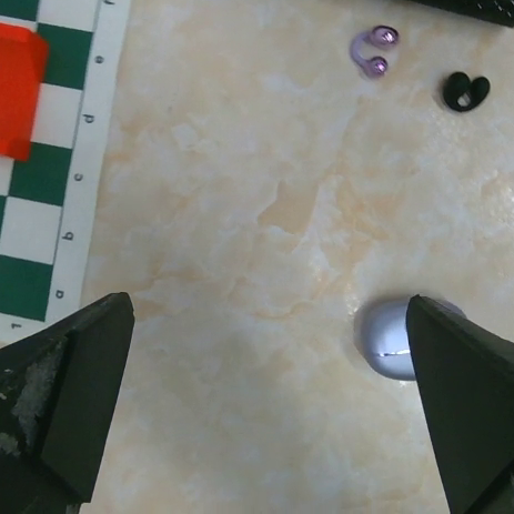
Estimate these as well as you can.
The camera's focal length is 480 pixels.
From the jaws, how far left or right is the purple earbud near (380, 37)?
From here, 67 millimeters right.

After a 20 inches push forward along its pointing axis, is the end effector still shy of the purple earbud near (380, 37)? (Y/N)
N

